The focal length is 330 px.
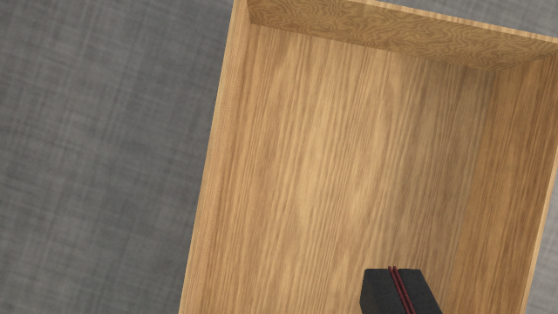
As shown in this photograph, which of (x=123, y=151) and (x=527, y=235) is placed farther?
(x=123, y=151)

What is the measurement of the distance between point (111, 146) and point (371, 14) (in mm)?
227

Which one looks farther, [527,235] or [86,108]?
[86,108]

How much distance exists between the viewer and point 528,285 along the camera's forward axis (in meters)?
0.213

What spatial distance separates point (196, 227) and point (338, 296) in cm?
15.4

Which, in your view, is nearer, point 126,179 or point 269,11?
point 269,11

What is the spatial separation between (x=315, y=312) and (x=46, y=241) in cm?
23.8

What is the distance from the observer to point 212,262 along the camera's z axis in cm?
28.4

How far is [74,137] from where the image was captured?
0.278 meters

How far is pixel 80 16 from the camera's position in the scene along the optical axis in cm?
27.3

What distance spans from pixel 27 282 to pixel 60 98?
6.28 inches

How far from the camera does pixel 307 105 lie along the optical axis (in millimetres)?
279

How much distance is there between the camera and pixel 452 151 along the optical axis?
285mm

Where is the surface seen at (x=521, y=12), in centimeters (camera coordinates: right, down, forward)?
(20.8, -12.3, 28.3)

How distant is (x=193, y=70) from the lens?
0.278 meters

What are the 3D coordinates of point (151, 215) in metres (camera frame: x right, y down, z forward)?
(-0.109, 0.050, 0.283)

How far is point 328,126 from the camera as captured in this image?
28.1 cm
